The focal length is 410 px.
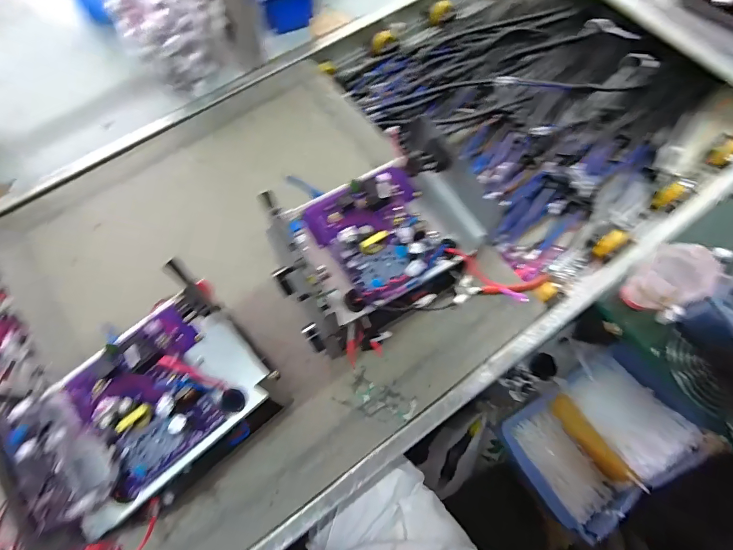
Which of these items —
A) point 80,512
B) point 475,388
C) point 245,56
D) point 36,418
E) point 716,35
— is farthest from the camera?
point 716,35

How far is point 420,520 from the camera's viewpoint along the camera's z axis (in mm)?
549

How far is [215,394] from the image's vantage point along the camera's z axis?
0.399 metres

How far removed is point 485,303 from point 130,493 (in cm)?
45.6

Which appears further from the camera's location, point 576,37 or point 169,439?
point 576,37

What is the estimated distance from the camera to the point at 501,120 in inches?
29.58

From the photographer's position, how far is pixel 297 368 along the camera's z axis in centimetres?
54.6

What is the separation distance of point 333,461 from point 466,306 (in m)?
0.264

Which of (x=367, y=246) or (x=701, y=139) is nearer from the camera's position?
(x=367, y=246)

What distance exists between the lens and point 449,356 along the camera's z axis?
1.789 feet

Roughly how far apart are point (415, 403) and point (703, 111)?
0.786 meters

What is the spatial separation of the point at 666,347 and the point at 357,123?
551mm

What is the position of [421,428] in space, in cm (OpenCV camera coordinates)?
(6.6, 18.7, 50.6)

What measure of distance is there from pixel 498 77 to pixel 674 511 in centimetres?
108.4

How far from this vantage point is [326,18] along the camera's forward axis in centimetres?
77.4

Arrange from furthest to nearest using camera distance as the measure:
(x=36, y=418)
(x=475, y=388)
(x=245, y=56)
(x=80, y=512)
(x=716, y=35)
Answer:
(x=716, y=35), (x=245, y=56), (x=475, y=388), (x=36, y=418), (x=80, y=512)

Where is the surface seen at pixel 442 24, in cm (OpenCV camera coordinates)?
(15.2, -50.3, 85.1)

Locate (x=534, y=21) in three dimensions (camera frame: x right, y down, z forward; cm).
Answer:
(33.8, -51.1, 86.0)

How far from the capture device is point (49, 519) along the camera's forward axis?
12.45 inches

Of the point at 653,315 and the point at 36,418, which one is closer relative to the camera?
the point at 36,418

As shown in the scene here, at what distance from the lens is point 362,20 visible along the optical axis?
801 millimetres

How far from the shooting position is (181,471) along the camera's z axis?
384 millimetres

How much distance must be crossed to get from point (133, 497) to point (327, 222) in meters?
0.326
